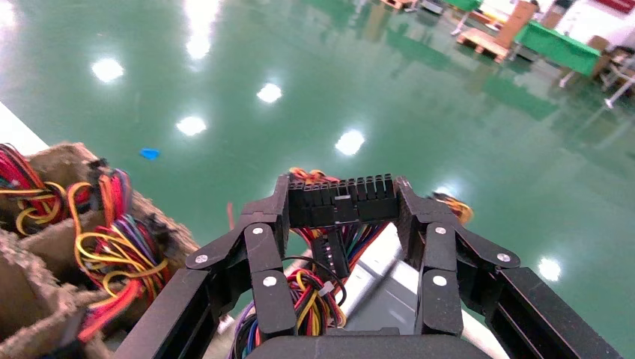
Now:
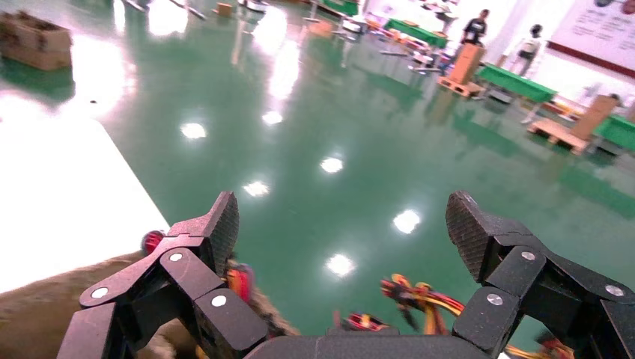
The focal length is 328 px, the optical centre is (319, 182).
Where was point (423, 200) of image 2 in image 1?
[363, 120]
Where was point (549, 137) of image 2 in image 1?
[476, 47]
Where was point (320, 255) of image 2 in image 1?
[262, 182]
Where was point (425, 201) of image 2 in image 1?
[365, 121]
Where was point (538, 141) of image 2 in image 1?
[466, 52]
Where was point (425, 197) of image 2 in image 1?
[365, 117]
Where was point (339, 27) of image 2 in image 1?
out of view
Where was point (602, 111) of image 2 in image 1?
[522, 17]
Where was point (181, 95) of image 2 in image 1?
[78, 21]
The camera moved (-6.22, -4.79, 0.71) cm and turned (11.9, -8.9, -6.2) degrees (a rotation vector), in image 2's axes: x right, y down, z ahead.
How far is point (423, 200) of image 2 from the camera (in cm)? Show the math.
Match in image 1: (363, 120)
Lens distortion: small
Corrected for the turn = (363, 120) rotated by (-11.9, 8.9, 6.2) degrees = (418, 196)
Parallax in x = 418 − 423 = -5 px, too small to triangulate
Estimated depth ≈ 263.5 cm
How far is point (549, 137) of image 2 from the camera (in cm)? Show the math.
Match in image 1: (476, 47)
Lens distortion: small
Corrected for the turn = (476, 47) rotated by (-11.9, 8.9, 6.2) degrees = (543, 133)
Parallax in x = 543 − 549 = -6 px, too small to triangulate
Estimated depth ≈ 536.3 cm
